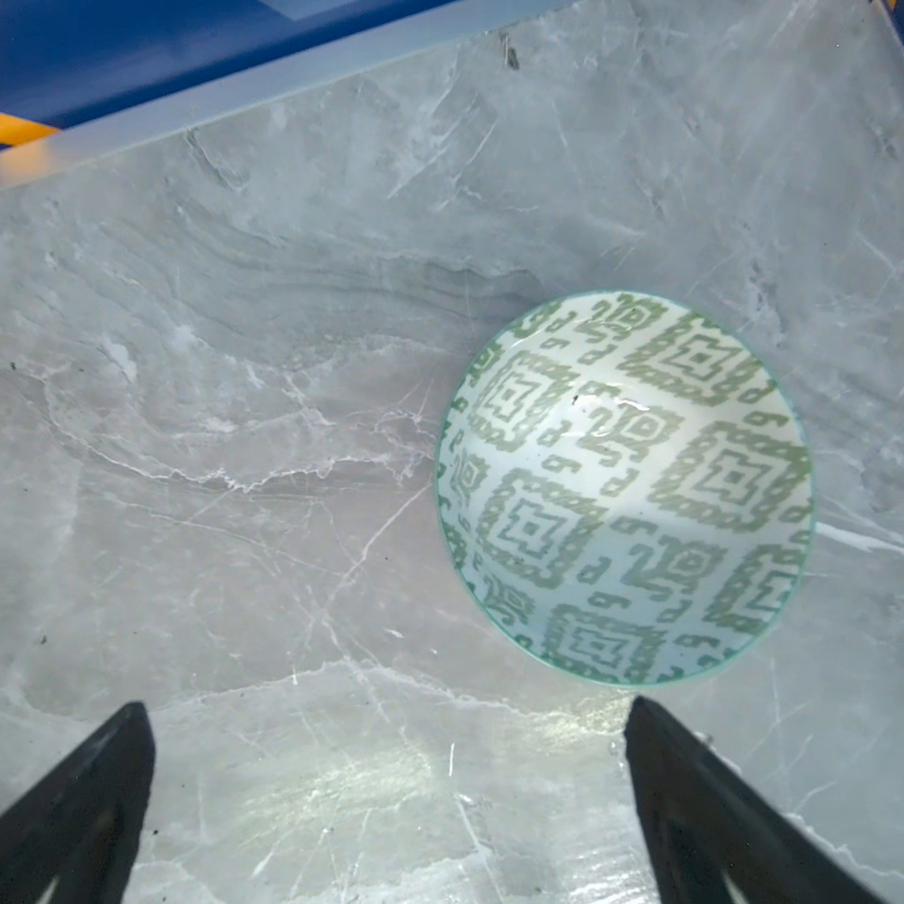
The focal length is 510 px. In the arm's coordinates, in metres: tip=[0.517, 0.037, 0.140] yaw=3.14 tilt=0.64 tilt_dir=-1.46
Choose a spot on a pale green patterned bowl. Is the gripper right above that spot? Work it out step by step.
Pale green patterned bowl: pixel (625, 484)
Spot straight below the gripper: (408, 617)
Offset right in the picture ≈ 0.091 m
Offset up in the picture ≈ 0.050 m
Picture right, in the arm's axes = (cos(yaw), sin(yaw)) = (cos(3.14), sin(3.14)) = (-1.000, 0.002)
Picture up, in the arm's axes = (-sin(yaw), cos(yaw)) = (-0.002, -1.000)
Move = offset right * picture right + offset up * picture up = 0.091 * (-1.000, 0.002) + 0.050 * (-0.002, -1.000) = (-0.091, -0.050) m
Goal = tip + move = (0.517, 0.037) + (-0.091, -0.050) = (0.426, -0.013) m
Length of the move = sqrt((-0.091)^2 + (-0.050)^2) = 0.104 m
Lined up (within 0.02 m)? 0.104 >= 0.02, so no
